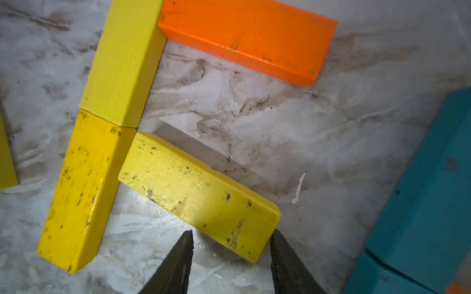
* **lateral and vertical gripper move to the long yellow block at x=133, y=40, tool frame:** 5.6 centimeters to the left / 9.6 centimeters up
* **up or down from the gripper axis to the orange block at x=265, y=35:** up
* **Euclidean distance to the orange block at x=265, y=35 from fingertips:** 10.5 centimeters
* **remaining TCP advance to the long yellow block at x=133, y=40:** 4.3 centimeters
